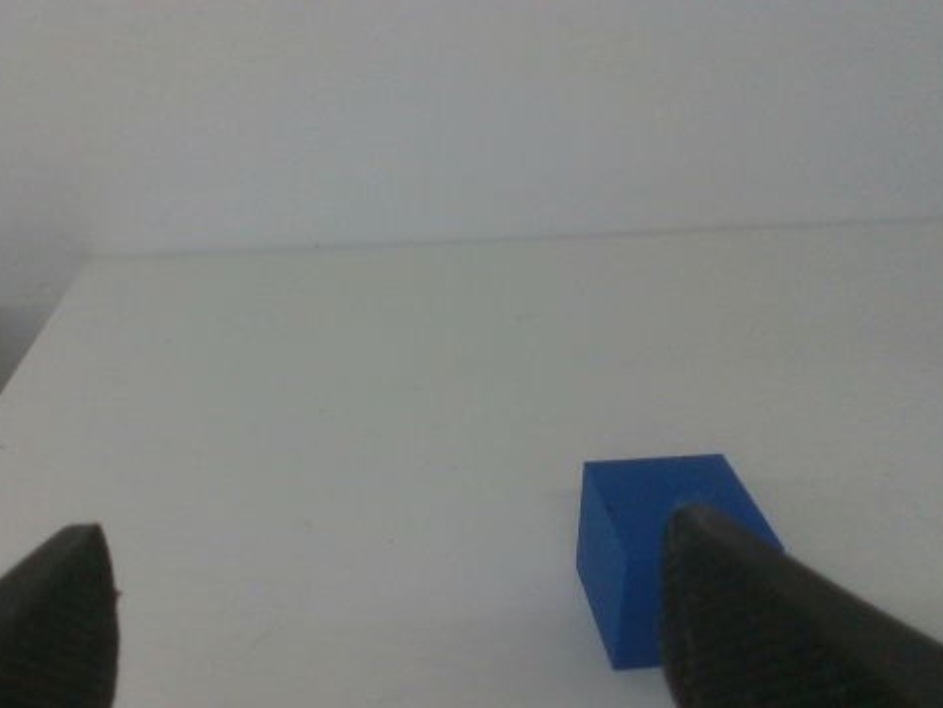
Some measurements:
Measured sideways from the fingers, the position of the blue cube is 8.8 cm to the right.
In this image, the depth of the blue cube is roughly 30.7 cm.
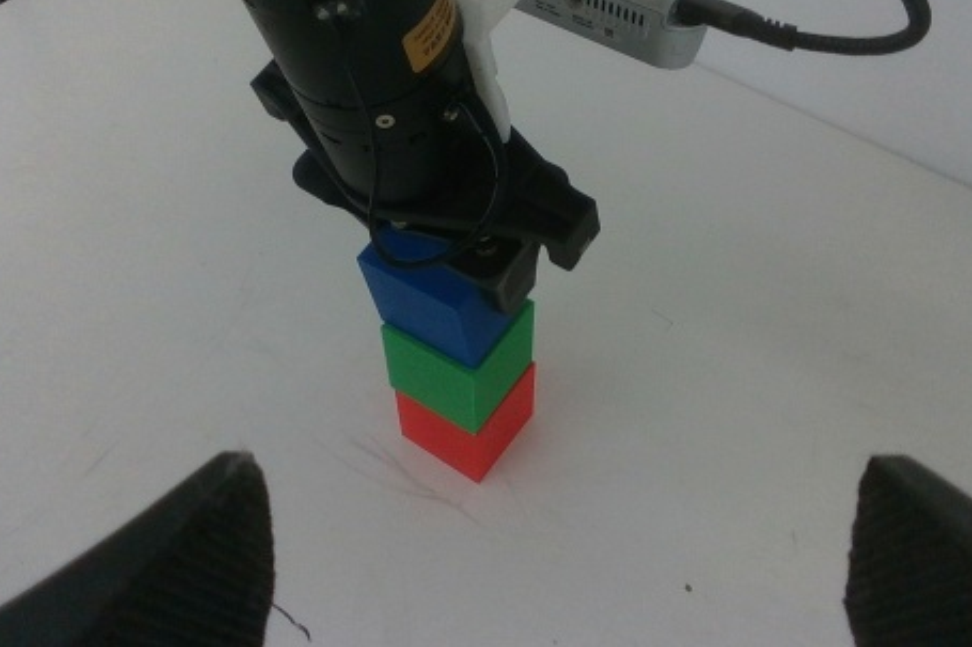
Measured sideways from the fingers, the position of the green cube is 3.0 cm to the left.
In this image, the depth of the green cube is roughly 42.7 cm.
